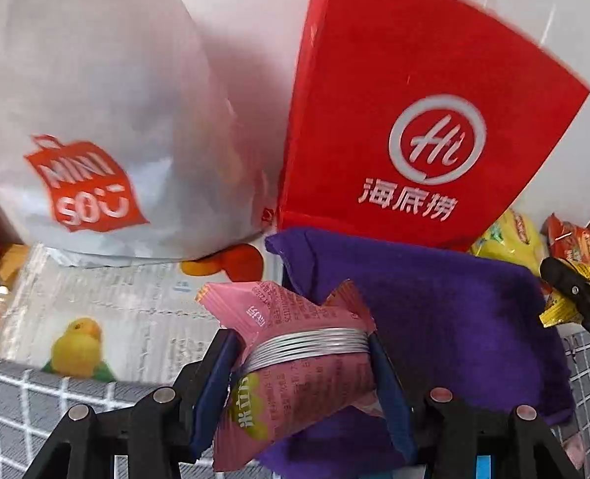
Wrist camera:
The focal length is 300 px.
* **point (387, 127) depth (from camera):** 20.9 centimetres
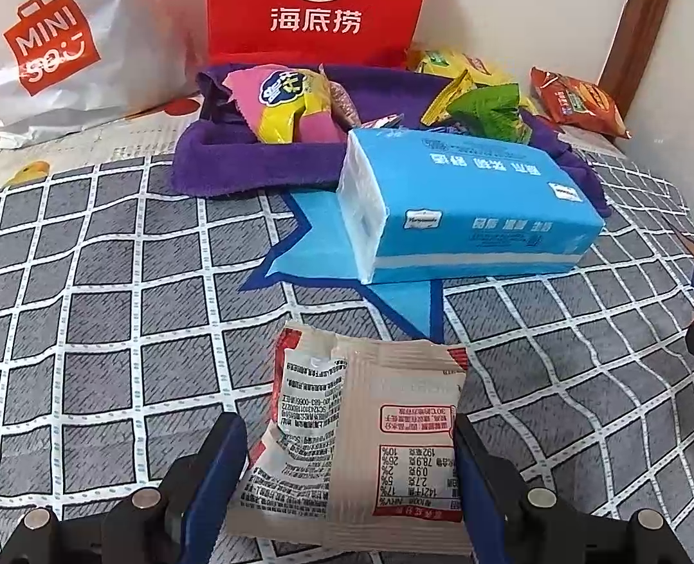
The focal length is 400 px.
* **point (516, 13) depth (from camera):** 48.0 centimetres
